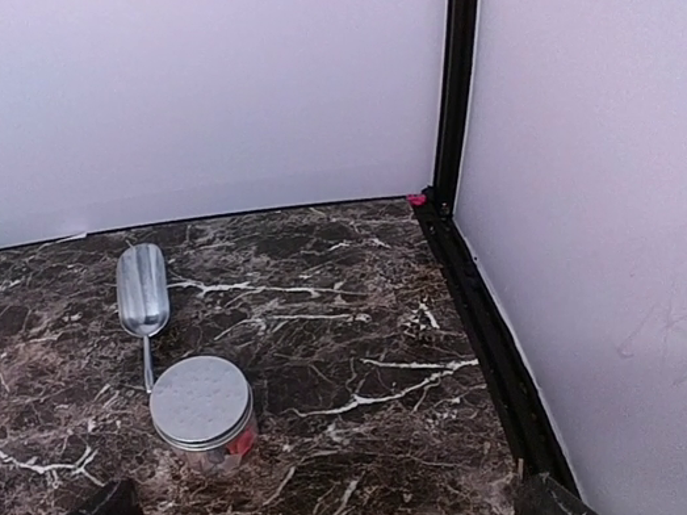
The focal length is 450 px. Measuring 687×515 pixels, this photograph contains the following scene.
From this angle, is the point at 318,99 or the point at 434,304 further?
the point at 318,99

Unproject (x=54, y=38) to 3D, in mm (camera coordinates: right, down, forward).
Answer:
(-363, -284, 446)

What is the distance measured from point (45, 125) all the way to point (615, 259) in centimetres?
68.7

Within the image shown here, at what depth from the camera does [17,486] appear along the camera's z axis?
12.25 inches

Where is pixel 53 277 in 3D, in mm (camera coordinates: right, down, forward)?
(-403, 24, 536)

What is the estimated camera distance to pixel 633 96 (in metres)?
0.266

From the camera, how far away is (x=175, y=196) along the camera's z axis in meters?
0.628

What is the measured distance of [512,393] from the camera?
42.0 centimetres

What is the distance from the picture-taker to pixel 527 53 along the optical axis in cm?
40.2

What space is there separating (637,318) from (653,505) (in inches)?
5.84

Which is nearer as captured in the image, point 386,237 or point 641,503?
point 641,503

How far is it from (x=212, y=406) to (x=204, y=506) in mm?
90

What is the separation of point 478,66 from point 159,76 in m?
0.404

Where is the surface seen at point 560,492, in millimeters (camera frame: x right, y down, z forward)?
(47, 49, 79)

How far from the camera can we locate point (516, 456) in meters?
0.353

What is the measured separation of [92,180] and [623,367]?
26.96 inches

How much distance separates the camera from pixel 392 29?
20.55 inches

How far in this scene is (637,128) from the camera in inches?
10.58

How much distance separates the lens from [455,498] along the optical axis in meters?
0.324

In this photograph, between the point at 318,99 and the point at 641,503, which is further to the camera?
the point at 318,99

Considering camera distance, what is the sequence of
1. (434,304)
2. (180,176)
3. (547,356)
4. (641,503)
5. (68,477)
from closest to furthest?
(641,503) → (68,477) → (547,356) → (434,304) → (180,176)

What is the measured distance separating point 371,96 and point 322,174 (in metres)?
0.135

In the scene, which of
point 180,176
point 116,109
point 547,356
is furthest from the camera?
point 180,176
